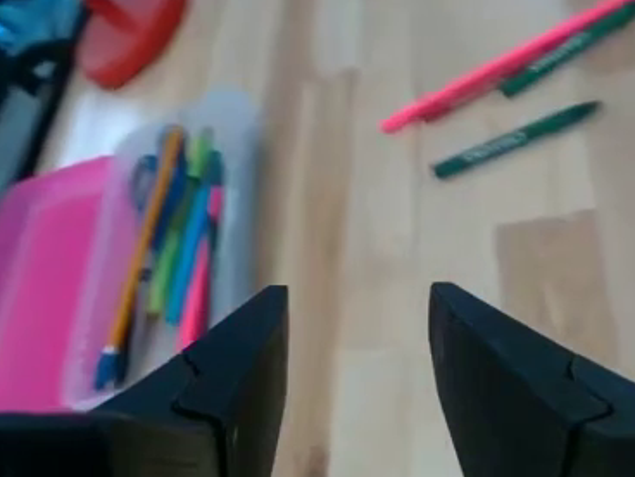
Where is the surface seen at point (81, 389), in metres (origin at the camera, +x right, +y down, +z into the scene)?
(-0.155, 0.099, 0.367)

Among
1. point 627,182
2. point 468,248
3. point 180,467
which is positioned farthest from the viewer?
point 468,248

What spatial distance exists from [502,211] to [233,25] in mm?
337

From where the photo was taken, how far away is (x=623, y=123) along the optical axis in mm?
266

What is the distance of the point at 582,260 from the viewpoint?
0.251 metres

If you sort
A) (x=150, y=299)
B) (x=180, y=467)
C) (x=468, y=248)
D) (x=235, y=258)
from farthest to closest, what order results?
(x=150, y=299) > (x=235, y=258) > (x=468, y=248) > (x=180, y=467)

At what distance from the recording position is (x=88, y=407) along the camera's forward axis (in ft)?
1.181

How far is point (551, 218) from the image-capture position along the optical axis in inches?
10.50

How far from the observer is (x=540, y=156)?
283 millimetres

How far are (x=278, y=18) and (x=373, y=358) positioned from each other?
1.033ft

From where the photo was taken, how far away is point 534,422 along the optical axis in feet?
0.220

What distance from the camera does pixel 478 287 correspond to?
0.273m

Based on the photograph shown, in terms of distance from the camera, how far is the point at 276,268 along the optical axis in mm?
350

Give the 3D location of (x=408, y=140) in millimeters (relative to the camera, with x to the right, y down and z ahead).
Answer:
(54, -59, 335)

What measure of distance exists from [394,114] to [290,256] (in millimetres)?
110

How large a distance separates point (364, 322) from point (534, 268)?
9.0cm

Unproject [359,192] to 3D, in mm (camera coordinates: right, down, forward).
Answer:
(25, -28, 339)

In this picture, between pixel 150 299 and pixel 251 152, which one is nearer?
pixel 150 299

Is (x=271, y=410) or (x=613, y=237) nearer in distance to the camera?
(x=271, y=410)

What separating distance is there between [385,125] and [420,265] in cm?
10.0

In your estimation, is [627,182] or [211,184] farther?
[211,184]

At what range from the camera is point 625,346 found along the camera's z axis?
22.8cm

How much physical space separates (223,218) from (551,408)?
11.78 inches
